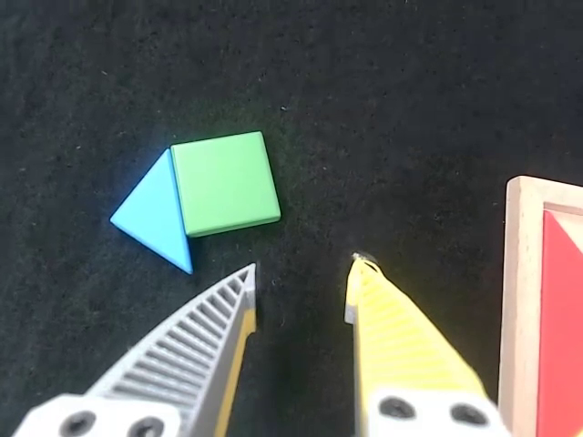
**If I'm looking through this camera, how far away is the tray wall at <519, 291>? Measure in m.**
around 0.160 meters

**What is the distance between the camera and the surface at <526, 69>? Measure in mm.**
around 189 millimeters

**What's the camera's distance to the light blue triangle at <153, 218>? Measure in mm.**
around 148 millimeters

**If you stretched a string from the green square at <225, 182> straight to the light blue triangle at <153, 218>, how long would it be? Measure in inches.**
around 1.1 inches

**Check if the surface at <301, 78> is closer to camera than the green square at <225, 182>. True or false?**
false

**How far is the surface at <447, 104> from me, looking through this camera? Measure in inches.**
around 7.1 inches

